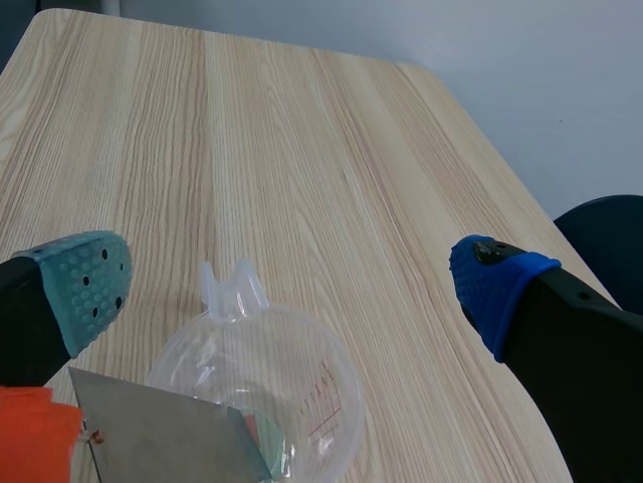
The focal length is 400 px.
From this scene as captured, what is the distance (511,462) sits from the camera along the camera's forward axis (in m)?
0.263

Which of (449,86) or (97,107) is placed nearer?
(97,107)

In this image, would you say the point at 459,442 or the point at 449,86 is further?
the point at 449,86

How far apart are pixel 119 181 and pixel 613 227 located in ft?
1.684

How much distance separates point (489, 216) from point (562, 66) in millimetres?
341

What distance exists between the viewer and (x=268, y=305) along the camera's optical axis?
0.673 feet

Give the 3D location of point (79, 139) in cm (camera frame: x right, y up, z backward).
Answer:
(-23.4, 9.4, -36.6)

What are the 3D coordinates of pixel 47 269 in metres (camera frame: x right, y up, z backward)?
(-0.058, -0.006, -0.080)

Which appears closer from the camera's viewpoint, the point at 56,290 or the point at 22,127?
the point at 56,290

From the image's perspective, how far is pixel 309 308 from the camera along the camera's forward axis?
30.6 centimetres

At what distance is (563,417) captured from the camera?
0.256 ft

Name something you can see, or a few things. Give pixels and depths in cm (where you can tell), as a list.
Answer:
- grey metal sheet [166, 435]
- cup [263, 394]: 24.4 cm

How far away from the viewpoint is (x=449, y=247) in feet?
1.285

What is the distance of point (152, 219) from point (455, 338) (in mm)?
268

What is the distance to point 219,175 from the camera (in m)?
0.379

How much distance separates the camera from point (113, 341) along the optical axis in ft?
0.829

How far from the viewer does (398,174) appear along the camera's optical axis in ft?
1.484

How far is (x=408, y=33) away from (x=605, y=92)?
0.321m
